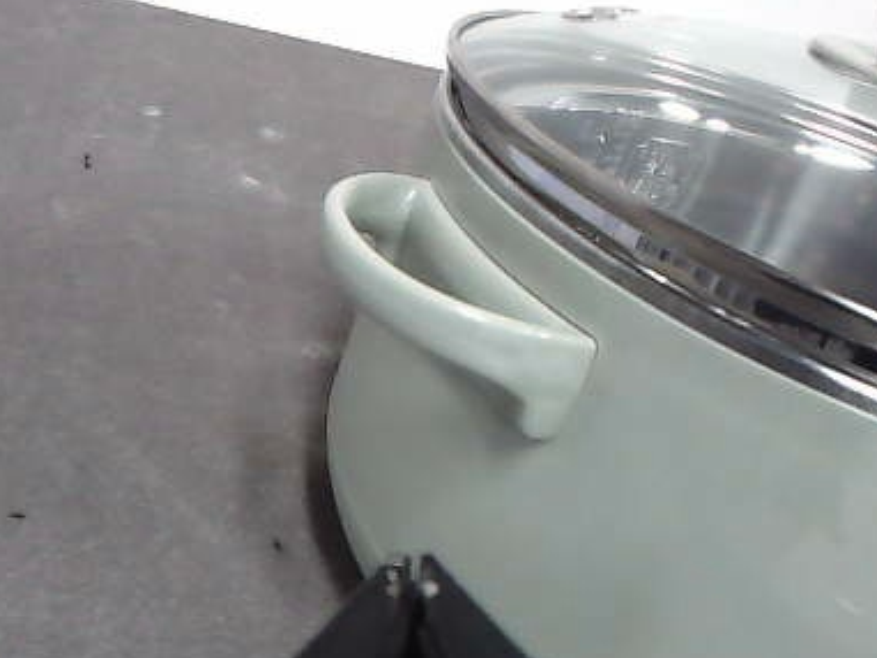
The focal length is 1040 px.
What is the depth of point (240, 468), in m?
0.335
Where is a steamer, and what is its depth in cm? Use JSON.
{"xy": [740, 518], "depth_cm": 20.1}
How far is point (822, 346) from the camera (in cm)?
18.9
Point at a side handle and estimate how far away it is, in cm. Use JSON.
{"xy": [452, 297], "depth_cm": 22.9}
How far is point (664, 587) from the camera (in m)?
0.214
